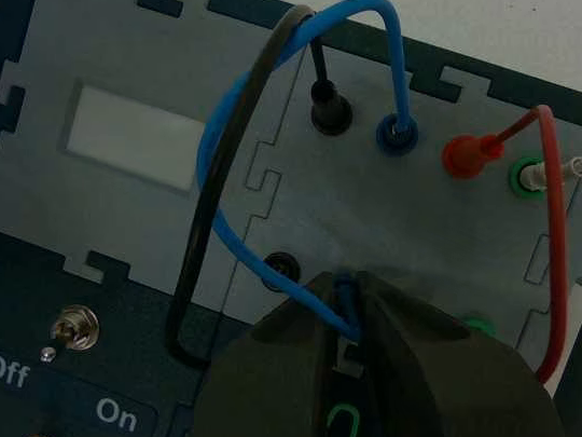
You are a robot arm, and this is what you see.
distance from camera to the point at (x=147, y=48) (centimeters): 16.1
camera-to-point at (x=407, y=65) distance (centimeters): 14.7
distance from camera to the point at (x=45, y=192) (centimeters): 17.1
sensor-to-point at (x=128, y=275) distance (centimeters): 16.8
